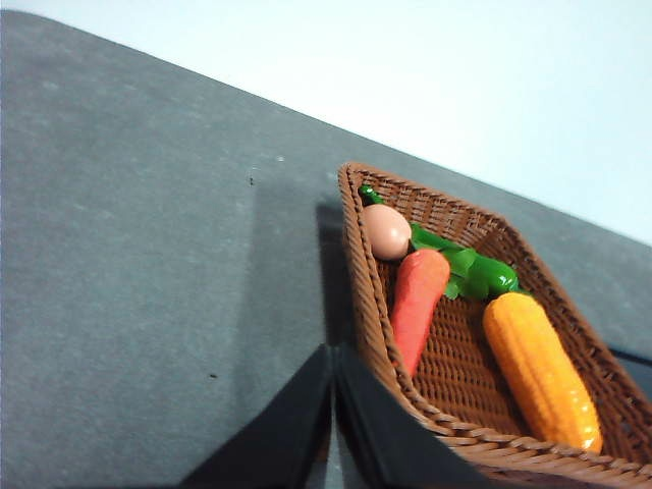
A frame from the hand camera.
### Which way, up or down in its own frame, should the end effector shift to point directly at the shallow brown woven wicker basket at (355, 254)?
Down.

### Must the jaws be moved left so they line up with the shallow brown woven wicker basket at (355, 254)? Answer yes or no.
No.

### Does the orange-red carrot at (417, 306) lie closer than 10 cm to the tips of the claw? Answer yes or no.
No.

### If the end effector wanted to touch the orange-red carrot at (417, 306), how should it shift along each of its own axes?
Right: 5.8 cm / down: 8.4 cm / forward: 18.6 cm.

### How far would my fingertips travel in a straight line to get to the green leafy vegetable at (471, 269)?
31.1 cm.

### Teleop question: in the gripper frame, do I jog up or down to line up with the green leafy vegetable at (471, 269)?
Down.

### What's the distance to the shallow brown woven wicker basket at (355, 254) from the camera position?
31.2 cm.

